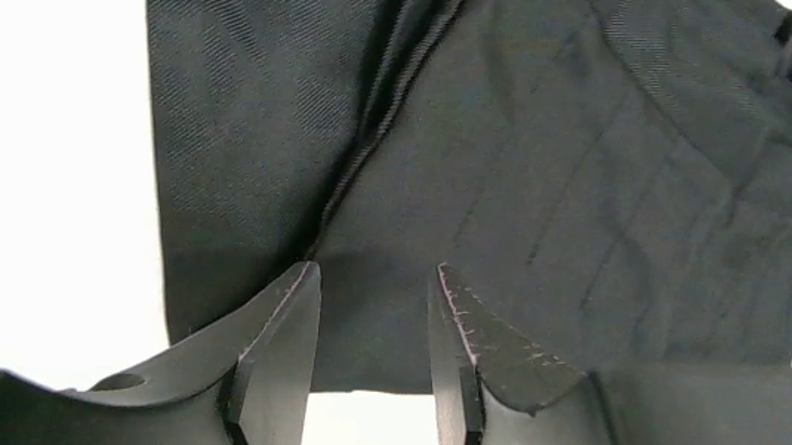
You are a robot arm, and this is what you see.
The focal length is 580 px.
<question>What is the projected distance from the fingertips to the clothing near x=552, y=179 along the approach direction? Answer in a sentence.</question>
<answer>Measured along the approach axis, the fingertips are short of the clothing near x=552, y=179 by 7.4 centimetres.</answer>
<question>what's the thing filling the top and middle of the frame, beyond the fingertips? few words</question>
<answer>Dark, wrinkled fabric</answer>
<question>how far sideways is the clothing near x=552, y=179 from the tool tip
Answer in a sentence.</question>
<answer>To be in line with the clothing near x=552, y=179, the fingertips should slide 6.8 centimetres right.</answer>
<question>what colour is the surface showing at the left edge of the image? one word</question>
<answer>White</answer>
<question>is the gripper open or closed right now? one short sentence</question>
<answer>The gripper is open, with a gap between its fingers.</answer>
